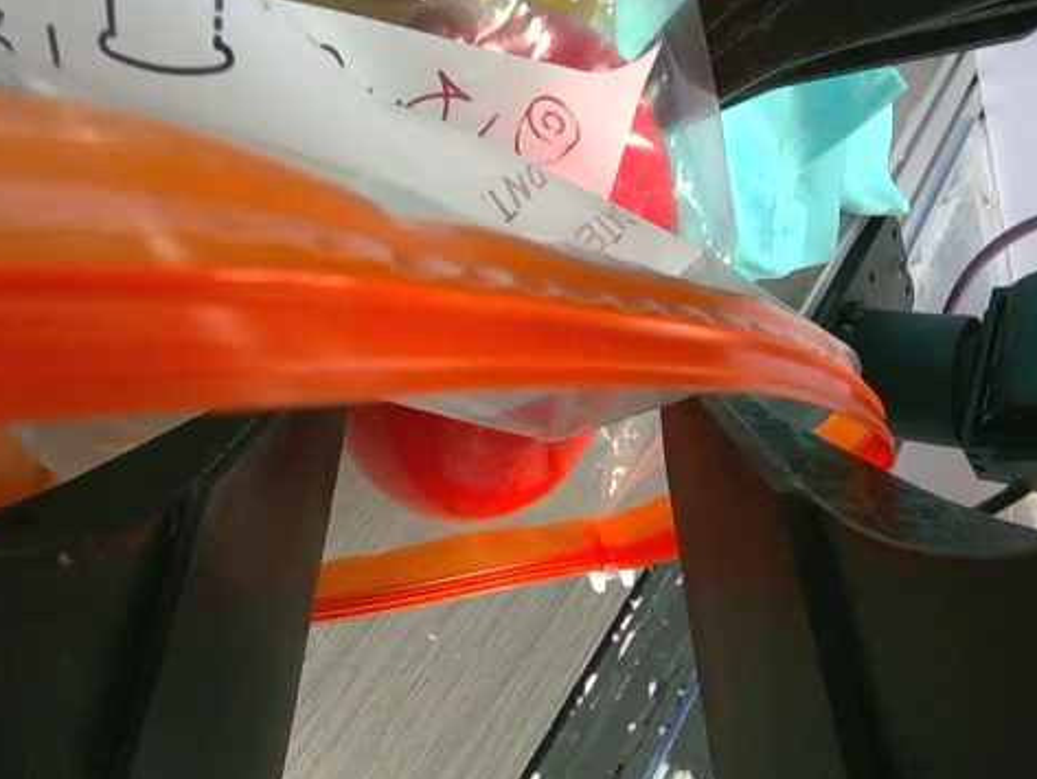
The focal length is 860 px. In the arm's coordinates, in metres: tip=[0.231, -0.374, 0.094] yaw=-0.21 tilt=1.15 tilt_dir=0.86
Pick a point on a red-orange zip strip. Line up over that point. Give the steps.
Red-orange zip strip: pixel (251, 306)
Where the gripper would land: (500, 362)
Gap right in the picture ≈ -0.070 m
Gap up in the picture ≈ 0.010 m
Picture right, in the arm's axes = (cos(yaw), sin(yaw)) = (cos(-0.21), sin(-0.21)) = (0.978, -0.208)
Picture up, in the arm's axes = (-sin(yaw), cos(yaw)) = (0.208, 0.978)
Move = gap right * picture right + gap up * picture up = -0.070 * (0.978, -0.208) + 0.010 * (0.208, 0.978) = (-0.066, 0.024) m
Goal = tip + move = (0.231, -0.374) + (-0.066, 0.024) = (0.165, -0.350) m
Distance to move = sqrt((-0.066)^2 + 0.024^2) = 0.070 m
Lined up to begin with (within 0.02 m)? 0.070 >= 0.02, so no
